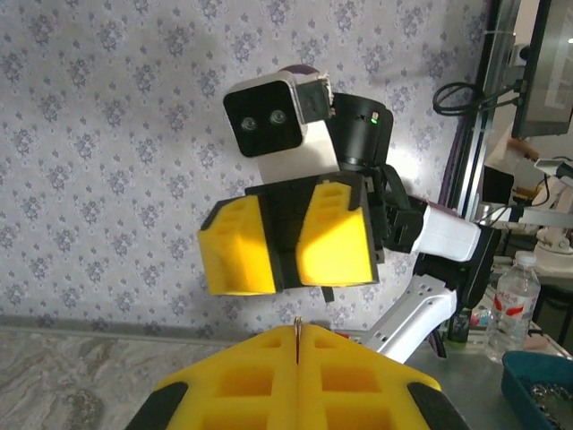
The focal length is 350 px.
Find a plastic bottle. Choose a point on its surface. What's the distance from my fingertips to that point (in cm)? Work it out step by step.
Where the fingertips would meet: at (295, 347), depth ≈ 9.3 cm
Plastic bottle: at (517, 286), depth ≈ 64.9 cm
Ahead = object depth − fingertip depth = 64.9 − 9.3 = 55.6 cm
Right of the fingertips ≈ 42.3 cm
Down from the fingertips ≈ 9.7 cm
Distance = √(ahead² + right² + down²) = √(55.6² + 42.3² + 9.7²) = 70.5 cm
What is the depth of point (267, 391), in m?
0.071
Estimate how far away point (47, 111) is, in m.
0.637
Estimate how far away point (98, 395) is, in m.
0.540
